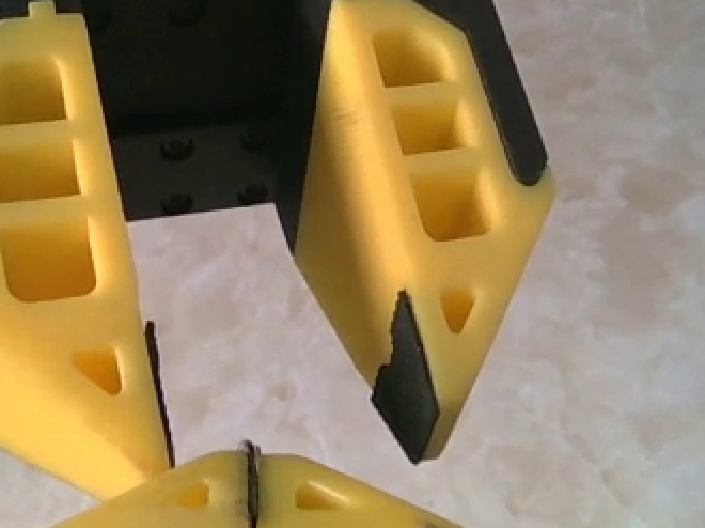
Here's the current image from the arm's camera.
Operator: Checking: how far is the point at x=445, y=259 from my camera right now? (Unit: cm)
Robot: about 11.2 cm
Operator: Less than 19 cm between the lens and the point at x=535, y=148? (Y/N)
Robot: Y
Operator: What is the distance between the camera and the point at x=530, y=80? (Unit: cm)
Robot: about 59.2 cm
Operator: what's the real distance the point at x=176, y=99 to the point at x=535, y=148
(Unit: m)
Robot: about 0.067 m
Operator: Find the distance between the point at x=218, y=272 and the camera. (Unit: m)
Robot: about 0.571 m
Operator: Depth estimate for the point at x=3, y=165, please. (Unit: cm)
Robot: about 10.2 cm
